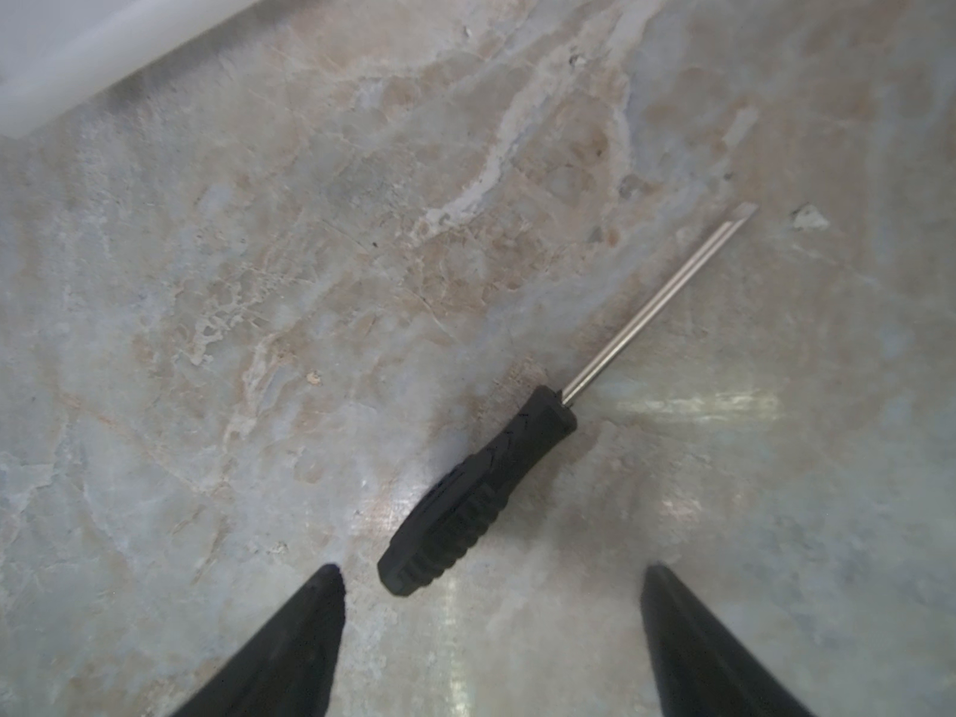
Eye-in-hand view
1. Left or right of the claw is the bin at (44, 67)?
Left
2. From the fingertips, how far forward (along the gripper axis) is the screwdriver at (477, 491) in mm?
Approx. 25 mm
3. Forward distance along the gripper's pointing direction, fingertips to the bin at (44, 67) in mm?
Approx. 65 mm
